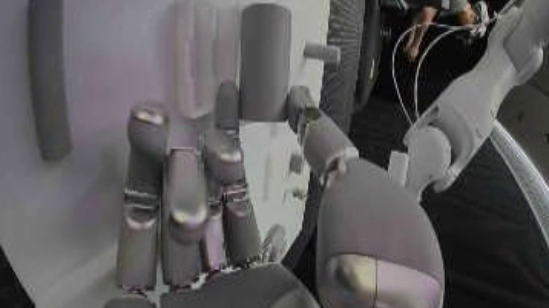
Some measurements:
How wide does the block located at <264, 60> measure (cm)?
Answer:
3.1
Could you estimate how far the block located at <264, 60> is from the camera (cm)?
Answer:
12.6
